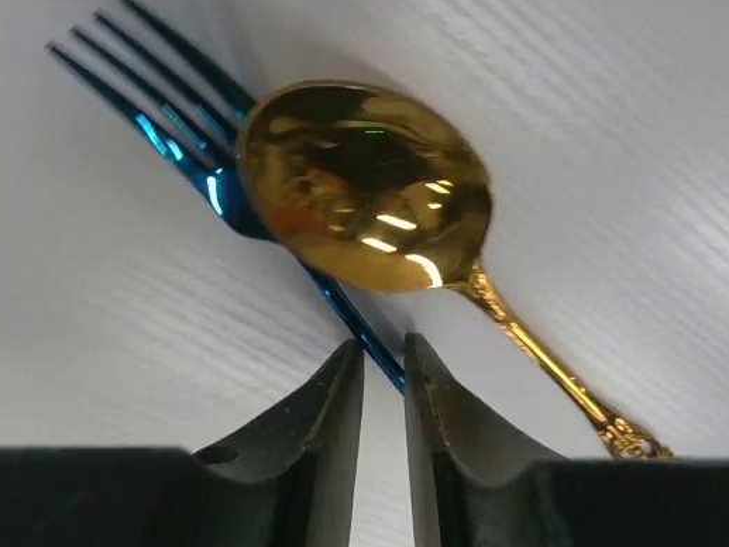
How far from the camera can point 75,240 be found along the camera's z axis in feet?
0.430

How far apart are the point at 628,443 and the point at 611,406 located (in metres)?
0.017

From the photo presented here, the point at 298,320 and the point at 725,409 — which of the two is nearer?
the point at 298,320

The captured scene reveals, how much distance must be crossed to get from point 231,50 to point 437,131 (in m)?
0.045

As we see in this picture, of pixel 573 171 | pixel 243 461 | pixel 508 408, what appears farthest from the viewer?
pixel 508 408

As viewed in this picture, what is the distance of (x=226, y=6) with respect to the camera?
0.357 feet

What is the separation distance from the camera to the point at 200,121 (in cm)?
11.9

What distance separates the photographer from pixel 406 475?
0.176 m

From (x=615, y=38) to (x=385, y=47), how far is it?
0.049m

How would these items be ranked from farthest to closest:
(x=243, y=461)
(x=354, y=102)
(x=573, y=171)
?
(x=573, y=171) → (x=354, y=102) → (x=243, y=461)

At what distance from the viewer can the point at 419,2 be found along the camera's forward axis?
0.109m

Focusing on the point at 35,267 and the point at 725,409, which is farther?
the point at 725,409

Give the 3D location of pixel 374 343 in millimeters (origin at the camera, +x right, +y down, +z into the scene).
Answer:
(3, 19, 148)

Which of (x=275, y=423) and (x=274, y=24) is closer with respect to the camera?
(x=275, y=423)

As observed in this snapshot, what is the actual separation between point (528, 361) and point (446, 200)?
6.7 cm

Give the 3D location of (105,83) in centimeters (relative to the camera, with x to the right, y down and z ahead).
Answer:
(-5.3, -3.9, 11.5)

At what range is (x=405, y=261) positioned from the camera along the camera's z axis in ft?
0.381

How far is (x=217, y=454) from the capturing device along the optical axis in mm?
74

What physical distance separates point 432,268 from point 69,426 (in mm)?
114

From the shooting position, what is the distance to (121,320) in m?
0.143

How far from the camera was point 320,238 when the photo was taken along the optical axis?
11.2cm

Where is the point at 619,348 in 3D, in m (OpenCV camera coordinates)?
(0.073, 0.022, 0.155)

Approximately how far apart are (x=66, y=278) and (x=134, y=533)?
0.394ft
